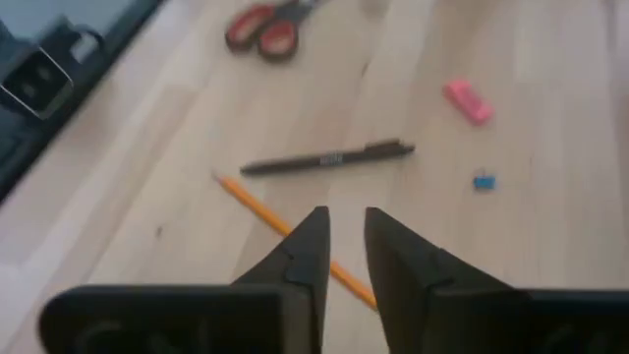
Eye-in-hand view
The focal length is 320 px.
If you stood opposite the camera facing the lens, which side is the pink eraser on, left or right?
left

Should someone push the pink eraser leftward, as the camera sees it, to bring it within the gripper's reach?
yes

